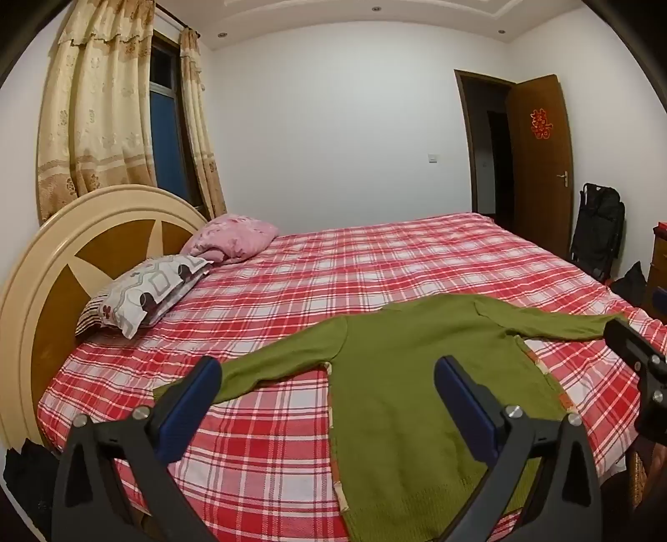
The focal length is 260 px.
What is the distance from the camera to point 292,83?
1.78 m

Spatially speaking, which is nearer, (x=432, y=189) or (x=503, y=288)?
(x=503, y=288)

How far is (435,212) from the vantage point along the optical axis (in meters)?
2.32

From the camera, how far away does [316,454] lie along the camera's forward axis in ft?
0.99

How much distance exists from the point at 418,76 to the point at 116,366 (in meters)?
2.97

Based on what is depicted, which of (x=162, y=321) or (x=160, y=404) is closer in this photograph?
(x=160, y=404)

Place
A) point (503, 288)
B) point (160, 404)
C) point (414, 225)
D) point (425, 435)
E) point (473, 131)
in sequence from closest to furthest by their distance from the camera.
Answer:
point (160, 404) < point (425, 435) < point (503, 288) < point (414, 225) < point (473, 131)

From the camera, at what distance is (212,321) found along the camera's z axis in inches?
27.29

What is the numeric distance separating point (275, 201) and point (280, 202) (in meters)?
0.04

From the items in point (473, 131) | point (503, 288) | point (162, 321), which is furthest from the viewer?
point (473, 131)

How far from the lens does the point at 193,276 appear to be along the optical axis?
0.97 metres

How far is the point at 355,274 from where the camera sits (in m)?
0.86

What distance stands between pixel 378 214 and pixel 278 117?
1.32 m

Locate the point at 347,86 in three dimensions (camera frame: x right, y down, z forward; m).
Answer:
(0.201, -1.817, 1.817)

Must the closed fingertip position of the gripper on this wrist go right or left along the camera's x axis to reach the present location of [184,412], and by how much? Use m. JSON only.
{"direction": "left", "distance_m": 0.052}

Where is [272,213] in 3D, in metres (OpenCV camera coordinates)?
(-0.494, -0.656, 2.270)

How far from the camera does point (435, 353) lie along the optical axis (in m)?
0.45

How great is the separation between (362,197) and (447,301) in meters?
1.87

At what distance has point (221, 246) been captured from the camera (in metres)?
1.19

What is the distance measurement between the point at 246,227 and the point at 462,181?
2155 millimetres

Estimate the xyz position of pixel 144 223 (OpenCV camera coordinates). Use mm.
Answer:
(-923, -308, 1029)

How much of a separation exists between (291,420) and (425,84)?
2.79 meters

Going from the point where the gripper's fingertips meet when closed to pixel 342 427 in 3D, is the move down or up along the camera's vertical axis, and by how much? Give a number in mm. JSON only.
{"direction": "down", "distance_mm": 176}

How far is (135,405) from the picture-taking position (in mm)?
379

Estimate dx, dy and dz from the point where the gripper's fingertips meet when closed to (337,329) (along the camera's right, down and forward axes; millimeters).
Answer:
(27, 68, 443)

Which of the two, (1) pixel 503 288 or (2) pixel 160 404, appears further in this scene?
(1) pixel 503 288

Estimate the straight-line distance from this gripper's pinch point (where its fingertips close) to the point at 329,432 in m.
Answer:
0.27
